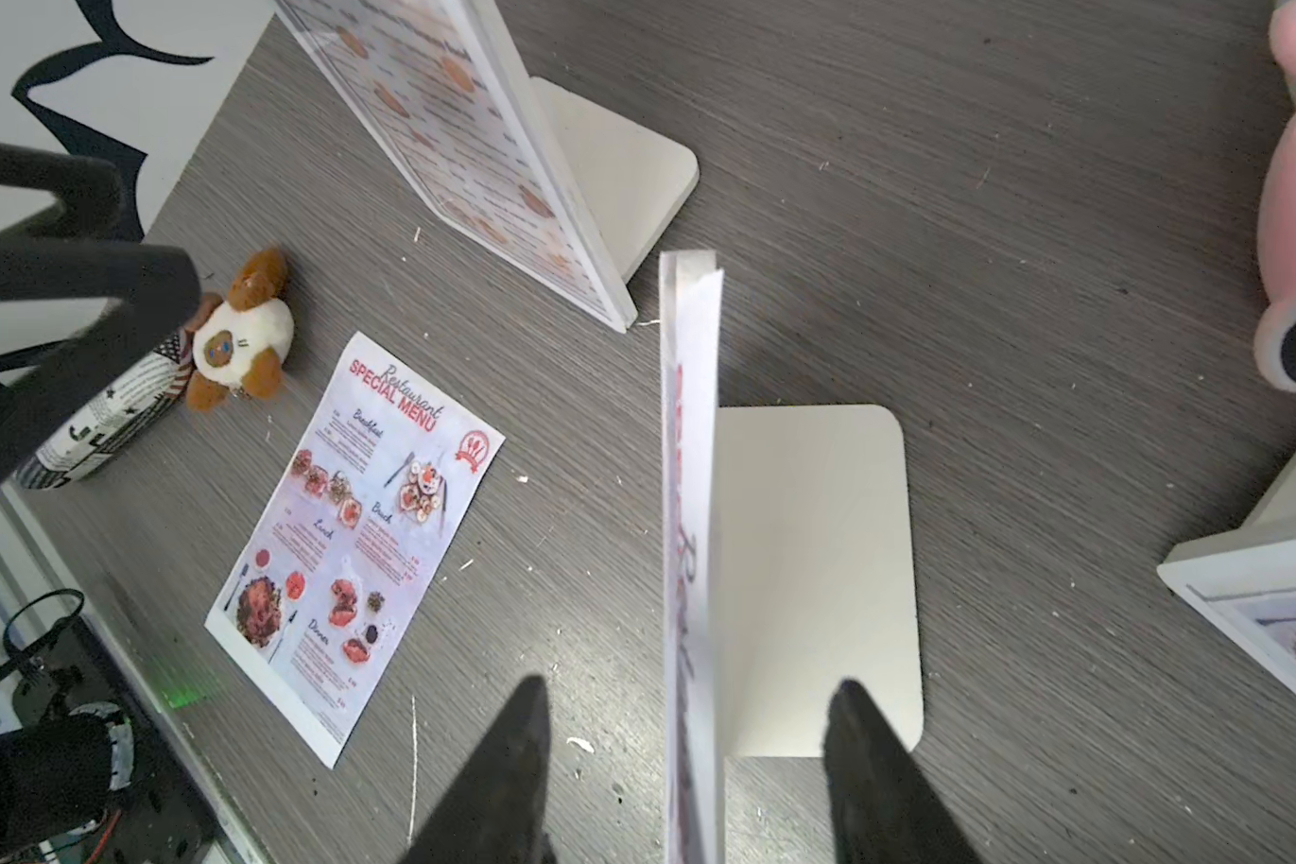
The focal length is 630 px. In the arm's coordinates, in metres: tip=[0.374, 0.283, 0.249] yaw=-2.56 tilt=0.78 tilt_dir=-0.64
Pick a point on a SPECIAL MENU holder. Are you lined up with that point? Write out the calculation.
SPECIAL MENU holder: pixel (531, 169)
Where the gripper would land if lowered vertically: (864, 585)
Error right in the picture ≈ -0.111 m
Error up in the picture ≈ 0.154 m
Picture right, in the arm's axes = (cos(yaw), sin(yaw)) = (cos(-2.56), sin(-2.56)) = (-0.836, -0.549)
Picture up, in the arm's axes = (-sin(yaw), cos(yaw)) = (0.549, -0.836)
Move = error right × picture right + error up × picture up = -0.111 × (-0.836, -0.549) + 0.154 × (0.549, -0.836) = (0.177, -0.068) m
New position = tip + move = (0.374, 0.283) + (0.177, -0.068) = (0.551, 0.215) m
Distance to move = √(0.177² + (-0.068)²) = 0.190 m
Lined up (within 0.02 m)? 0.190 ≥ 0.02, so no
